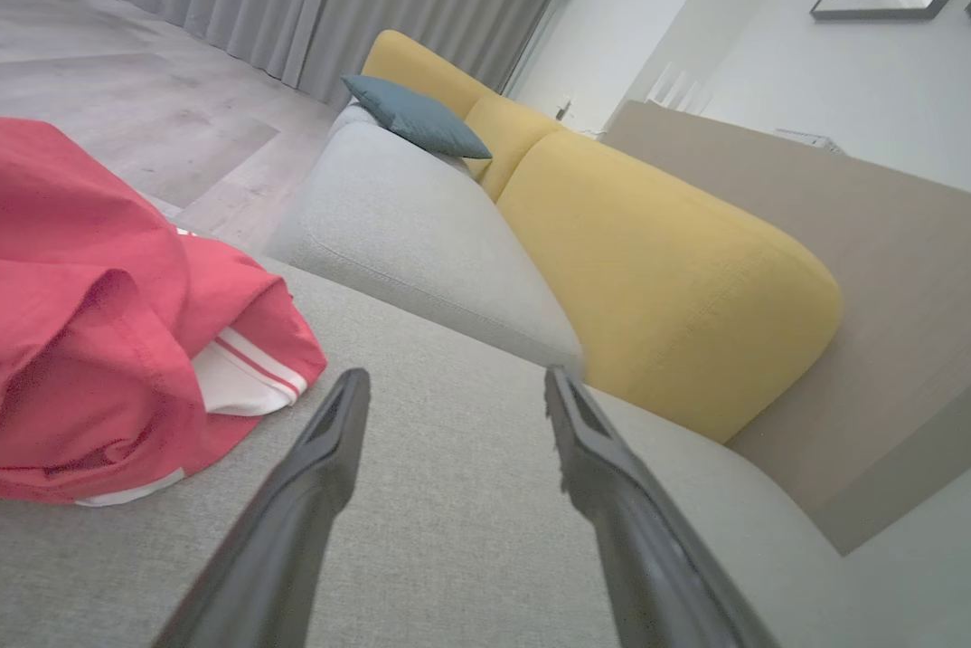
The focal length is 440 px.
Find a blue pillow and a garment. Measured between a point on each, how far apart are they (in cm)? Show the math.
Blue pillow: at (412, 115), depth ≈ 158.3 cm
Garment: at (70, 316), depth ≈ 15.2 cm
Difference in the image plane ≈ 80.9 cm
Depth difference = 158.3 - 15.2 = 143.1 cm
Straight-line distance = √(difference in the image plane² + depth difference²) = √(80.9² + 143.1²) = 164.4 cm
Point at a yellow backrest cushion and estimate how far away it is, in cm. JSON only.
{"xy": [697, 296], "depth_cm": 70.3}
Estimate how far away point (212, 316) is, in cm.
21.6
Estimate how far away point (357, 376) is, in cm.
10.0
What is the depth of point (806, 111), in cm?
131.2
